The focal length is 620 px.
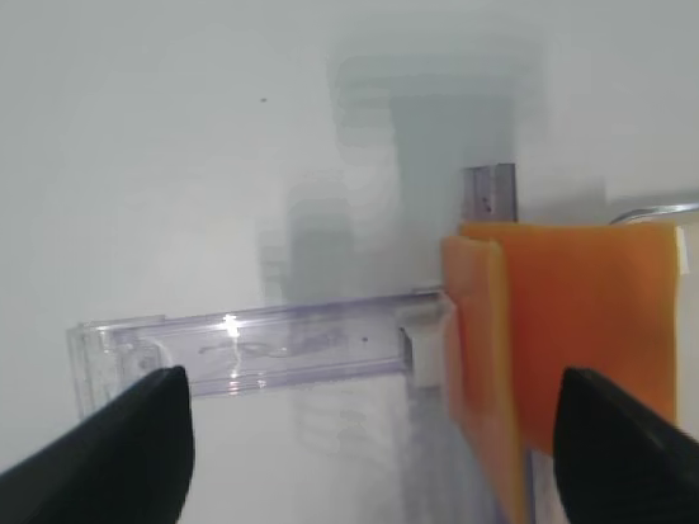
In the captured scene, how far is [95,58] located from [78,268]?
0.084 m

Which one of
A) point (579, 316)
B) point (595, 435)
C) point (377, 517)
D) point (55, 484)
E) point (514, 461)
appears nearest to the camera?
point (55, 484)

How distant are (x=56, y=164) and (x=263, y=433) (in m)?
0.140

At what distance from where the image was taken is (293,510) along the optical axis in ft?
0.912

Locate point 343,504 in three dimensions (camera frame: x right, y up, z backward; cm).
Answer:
(-0.3, -10.7, -27.8)

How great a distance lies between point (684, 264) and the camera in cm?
26.6

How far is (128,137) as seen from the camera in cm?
25.2

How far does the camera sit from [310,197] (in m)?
0.257

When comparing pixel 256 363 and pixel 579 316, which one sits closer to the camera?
pixel 579 316

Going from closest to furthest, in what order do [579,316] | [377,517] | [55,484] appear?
[55,484], [579,316], [377,517]

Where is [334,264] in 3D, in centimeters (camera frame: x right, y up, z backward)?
(-0.6, -0.1, -26.2)

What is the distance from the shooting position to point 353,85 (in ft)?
0.824

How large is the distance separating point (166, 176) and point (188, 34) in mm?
57

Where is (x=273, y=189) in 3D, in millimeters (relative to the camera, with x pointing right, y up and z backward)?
(-31, 30, -257)

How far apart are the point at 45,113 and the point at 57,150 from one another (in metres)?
0.015

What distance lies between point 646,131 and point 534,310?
10.2 centimetres

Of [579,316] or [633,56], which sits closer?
[579,316]

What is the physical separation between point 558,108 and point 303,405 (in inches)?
6.51

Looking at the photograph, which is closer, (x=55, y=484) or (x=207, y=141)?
(x=55, y=484)

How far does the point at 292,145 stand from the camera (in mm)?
254

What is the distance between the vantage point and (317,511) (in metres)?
0.278

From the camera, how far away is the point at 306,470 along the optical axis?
27.5 cm

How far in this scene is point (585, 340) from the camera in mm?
200
